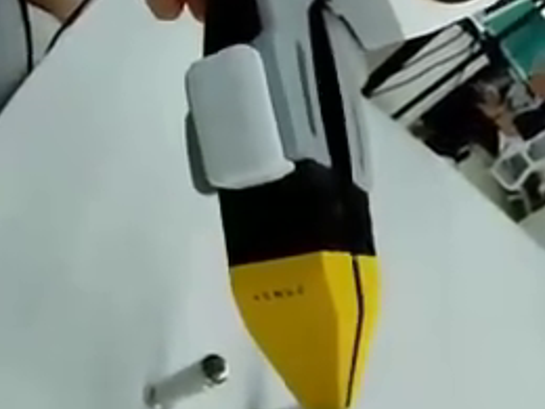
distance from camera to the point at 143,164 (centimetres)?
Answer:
29.5 centimetres
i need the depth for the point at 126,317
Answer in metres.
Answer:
0.229 metres
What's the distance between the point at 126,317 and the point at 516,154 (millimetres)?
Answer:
2439 millimetres
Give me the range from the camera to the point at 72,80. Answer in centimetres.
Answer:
29.2 centimetres
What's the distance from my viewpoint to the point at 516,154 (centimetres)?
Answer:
218.4 centimetres
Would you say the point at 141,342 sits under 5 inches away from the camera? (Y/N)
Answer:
N
